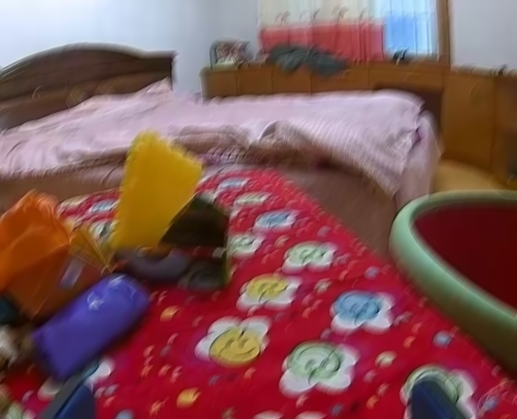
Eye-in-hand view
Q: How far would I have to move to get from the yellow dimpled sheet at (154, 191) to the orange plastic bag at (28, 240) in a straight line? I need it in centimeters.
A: Taking depth into account, the yellow dimpled sheet at (154, 191) and the orange plastic bag at (28, 240) are 10.2 cm apart.
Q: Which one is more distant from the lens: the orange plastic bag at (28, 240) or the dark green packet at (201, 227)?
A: Seen from the camera, of the orange plastic bag at (28, 240) and the dark green packet at (201, 227) the further one is the dark green packet.
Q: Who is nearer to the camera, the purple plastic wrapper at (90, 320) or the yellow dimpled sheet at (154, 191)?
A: Of the purple plastic wrapper at (90, 320) and the yellow dimpled sheet at (154, 191), nearest the camera position is the purple plastic wrapper.
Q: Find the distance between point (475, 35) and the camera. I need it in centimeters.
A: The camera depth at point (475, 35) is 272.1 cm.
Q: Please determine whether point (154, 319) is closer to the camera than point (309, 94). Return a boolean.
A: True
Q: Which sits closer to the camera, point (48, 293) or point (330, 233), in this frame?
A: Of point (48, 293) and point (330, 233), the lower depth value goes to point (48, 293).
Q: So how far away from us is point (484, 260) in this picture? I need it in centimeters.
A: The distance between the lens and point (484, 260) is 35.0 cm.
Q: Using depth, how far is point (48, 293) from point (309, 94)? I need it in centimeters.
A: The vector from point (48, 293) to point (309, 94) has a length of 333.8 cm.
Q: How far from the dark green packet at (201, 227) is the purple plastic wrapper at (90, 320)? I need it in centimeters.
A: The purple plastic wrapper at (90, 320) and the dark green packet at (201, 227) are 9.8 cm apart.
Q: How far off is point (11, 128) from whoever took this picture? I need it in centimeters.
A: Point (11, 128) appears at a camera distance of 191.9 cm.
